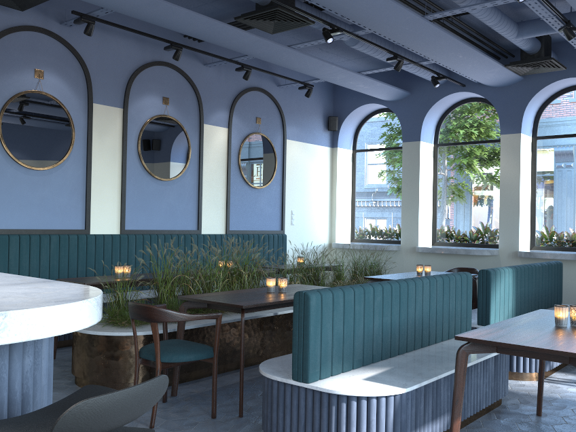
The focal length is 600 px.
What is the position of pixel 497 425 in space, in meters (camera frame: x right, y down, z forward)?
(1.40, 1.40, 4.02)

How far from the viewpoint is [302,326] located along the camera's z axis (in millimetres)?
3315

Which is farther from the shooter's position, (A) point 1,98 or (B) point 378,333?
(A) point 1,98

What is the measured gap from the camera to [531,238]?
8935 millimetres

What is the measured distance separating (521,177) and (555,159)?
24.8 inches

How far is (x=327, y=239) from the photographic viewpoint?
1062 centimetres

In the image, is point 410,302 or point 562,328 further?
point 410,302

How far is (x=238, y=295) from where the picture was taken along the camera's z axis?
4.68 metres

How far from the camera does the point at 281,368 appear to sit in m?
3.63

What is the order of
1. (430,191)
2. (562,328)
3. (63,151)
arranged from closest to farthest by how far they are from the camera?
(562,328), (63,151), (430,191)

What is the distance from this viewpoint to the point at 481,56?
24.5 feet

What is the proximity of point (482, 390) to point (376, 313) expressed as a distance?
1017mm

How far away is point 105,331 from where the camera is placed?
15.0ft

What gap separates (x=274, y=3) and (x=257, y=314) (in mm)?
3148

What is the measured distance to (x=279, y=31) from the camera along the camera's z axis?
669 cm

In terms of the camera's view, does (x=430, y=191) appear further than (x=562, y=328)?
Yes

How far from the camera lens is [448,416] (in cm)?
369

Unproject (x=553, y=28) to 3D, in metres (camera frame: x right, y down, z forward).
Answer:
(3.03, -2.14, 6.86)

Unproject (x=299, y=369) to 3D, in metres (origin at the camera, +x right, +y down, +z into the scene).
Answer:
(0.07, 0.85, 3.32)

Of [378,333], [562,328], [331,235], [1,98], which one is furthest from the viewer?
[331,235]

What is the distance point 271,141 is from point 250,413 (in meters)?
5.81

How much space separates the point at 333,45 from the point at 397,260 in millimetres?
3566

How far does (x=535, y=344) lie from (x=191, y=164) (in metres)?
5.98
